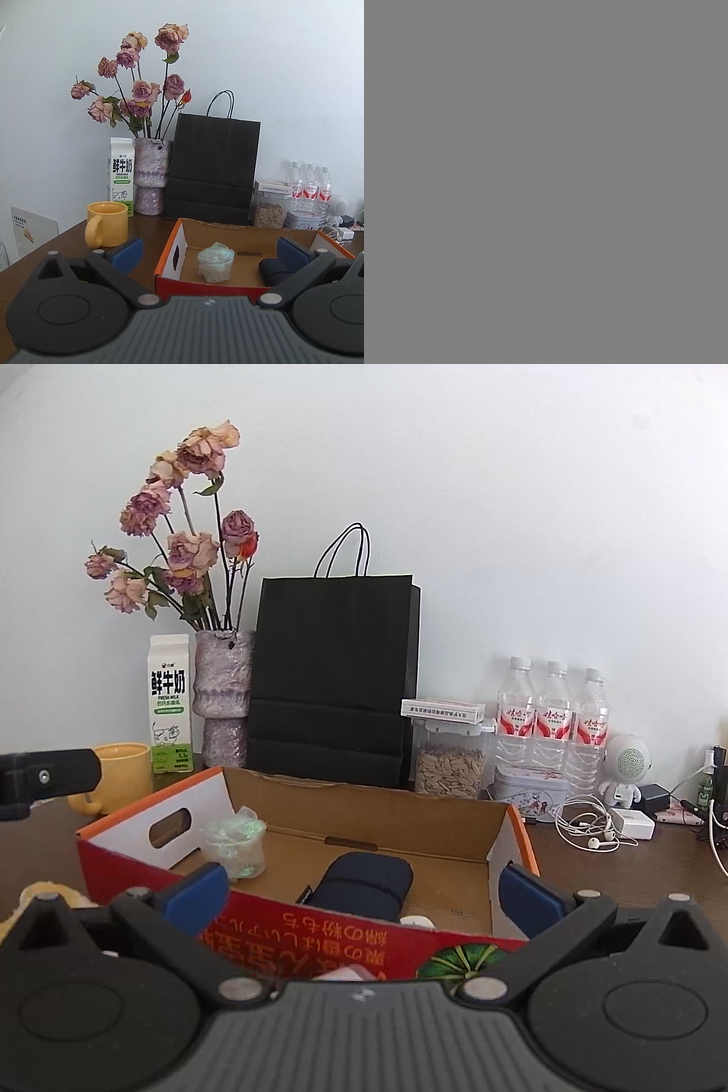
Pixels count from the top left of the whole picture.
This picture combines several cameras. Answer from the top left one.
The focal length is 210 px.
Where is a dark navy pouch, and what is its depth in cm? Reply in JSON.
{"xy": [268, 270], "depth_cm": 33.8}
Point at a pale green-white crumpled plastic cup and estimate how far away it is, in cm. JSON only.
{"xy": [215, 262], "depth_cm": 32.0}
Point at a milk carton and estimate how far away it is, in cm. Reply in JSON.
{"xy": [121, 175], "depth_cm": 56.7}
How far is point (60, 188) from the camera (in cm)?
74.9
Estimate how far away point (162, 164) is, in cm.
62.1
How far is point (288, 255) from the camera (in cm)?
11.6
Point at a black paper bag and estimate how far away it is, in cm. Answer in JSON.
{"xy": [211, 168], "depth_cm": 61.6}
